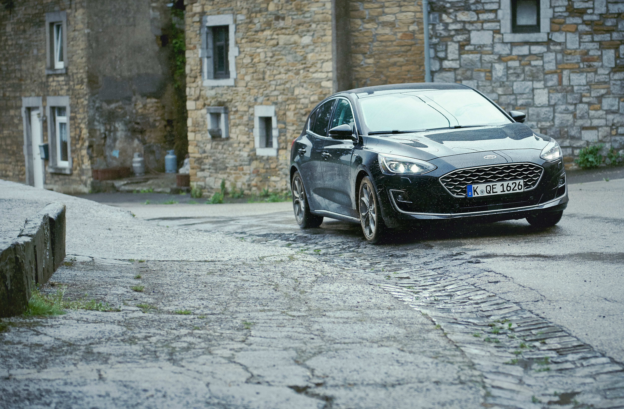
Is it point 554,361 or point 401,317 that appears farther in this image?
point 401,317

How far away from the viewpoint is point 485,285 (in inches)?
222

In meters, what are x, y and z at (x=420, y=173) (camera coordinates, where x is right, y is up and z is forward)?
(1.03, 0.30, 7.35)

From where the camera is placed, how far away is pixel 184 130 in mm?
25000

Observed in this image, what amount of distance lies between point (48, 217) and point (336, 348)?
121 inches

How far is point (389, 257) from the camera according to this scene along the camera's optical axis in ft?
24.0

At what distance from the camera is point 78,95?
929 inches

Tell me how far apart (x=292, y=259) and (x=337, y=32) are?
37.0ft

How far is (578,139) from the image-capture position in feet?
52.0

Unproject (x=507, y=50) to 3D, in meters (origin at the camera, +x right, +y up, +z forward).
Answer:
(4.02, 3.17, 15.92)

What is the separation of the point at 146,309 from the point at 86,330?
70 cm

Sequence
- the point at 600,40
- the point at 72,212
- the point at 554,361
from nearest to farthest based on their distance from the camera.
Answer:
the point at 554,361 → the point at 72,212 → the point at 600,40

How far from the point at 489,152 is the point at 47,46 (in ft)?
67.6

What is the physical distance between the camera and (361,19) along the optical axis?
17859 mm

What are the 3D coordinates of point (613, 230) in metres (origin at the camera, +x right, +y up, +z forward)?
(2.97, -0.25, 7.62)

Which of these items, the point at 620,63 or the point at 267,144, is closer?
the point at 620,63

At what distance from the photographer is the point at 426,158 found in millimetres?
7367

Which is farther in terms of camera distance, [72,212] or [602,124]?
[602,124]

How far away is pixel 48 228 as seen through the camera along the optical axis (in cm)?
603

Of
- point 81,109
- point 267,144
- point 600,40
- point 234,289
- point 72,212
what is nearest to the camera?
point 234,289

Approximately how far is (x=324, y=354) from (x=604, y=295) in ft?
7.04

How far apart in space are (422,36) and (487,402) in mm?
15036

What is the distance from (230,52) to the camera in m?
19.3
